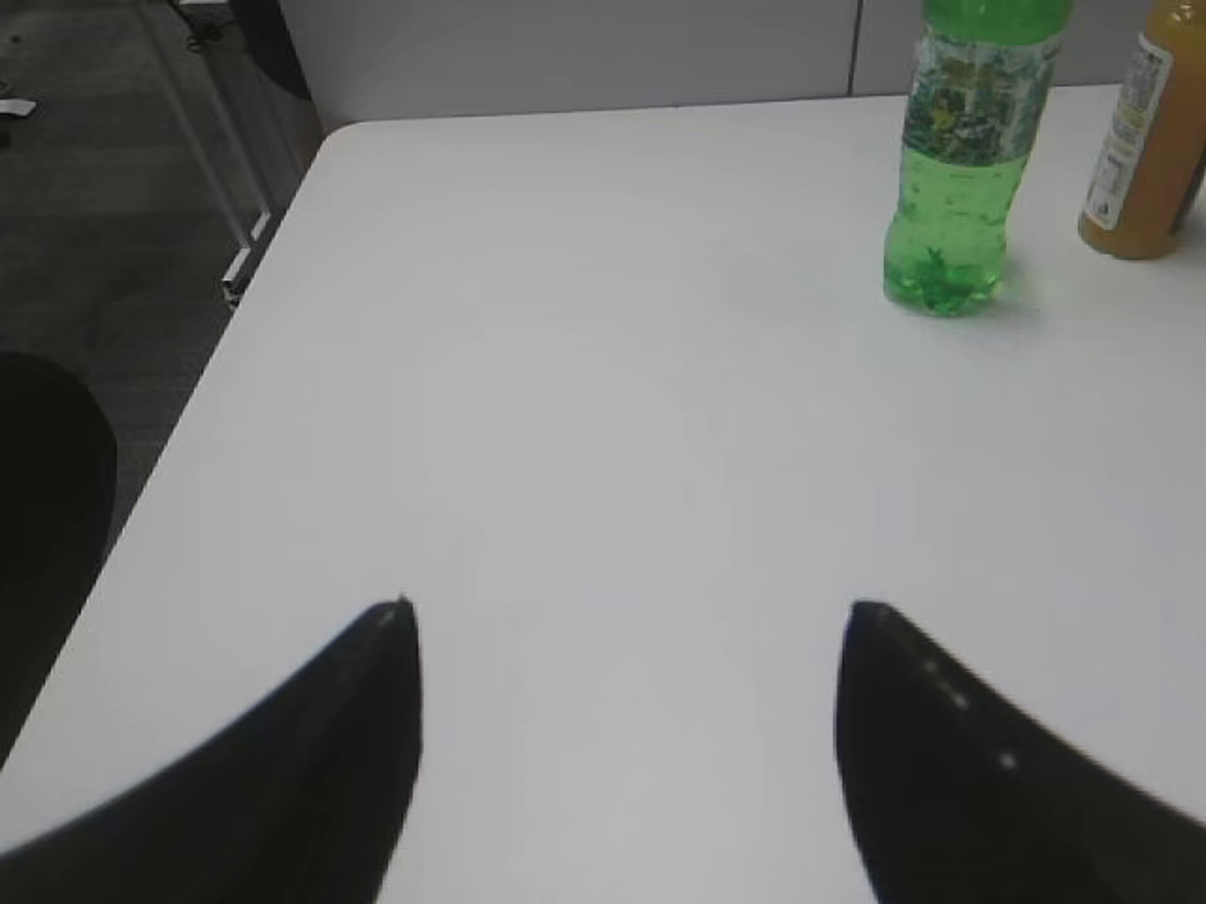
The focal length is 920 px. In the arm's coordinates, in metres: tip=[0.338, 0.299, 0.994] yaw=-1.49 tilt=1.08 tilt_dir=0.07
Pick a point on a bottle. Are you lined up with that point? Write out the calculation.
Bottle: pixel (986, 51)
Spot straight below the gripper: below the picture
Gap right in the picture ≈ 0.144 m
Gap up in the picture ≈ 0.297 m
Picture right, in the arm's axes = (cos(yaw), sin(yaw)) = (cos(-1.49), sin(-1.49)) = (0.081, -0.997)
Picture up, in the arm's axes = (-sin(yaw), cos(yaw)) = (0.997, 0.081)
Move = gap right × picture right + gap up × picture up = 0.144 × (0.081, -0.997) + 0.297 × (0.997, 0.081) = (0.308, -0.120) m
New position = tip + move = (0.338, 0.299) + (0.308, -0.120) = (0.646, 0.179) m
Distance to move = √(0.308² + (-0.120)²) = 0.331 m
Lined up (within 0.02 m)? 0.331 ≥ 0.02, so no
